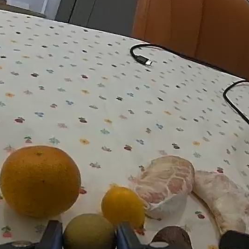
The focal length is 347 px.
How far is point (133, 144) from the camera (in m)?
0.29
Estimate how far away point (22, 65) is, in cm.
34.8
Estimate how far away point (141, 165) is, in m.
0.27
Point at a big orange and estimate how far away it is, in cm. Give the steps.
Position in the image: (40, 181)
Edge pixels: (40, 145), (40, 218)
Span in the image = 218 - 145 = 73 px
Actual span ≈ 4.0 cm
Depth = focal length · actual span / span in the image = 347 · 4.0 / 73 = 19.0 cm
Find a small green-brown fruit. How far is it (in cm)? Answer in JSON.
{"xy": [89, 238], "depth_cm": 14.1}
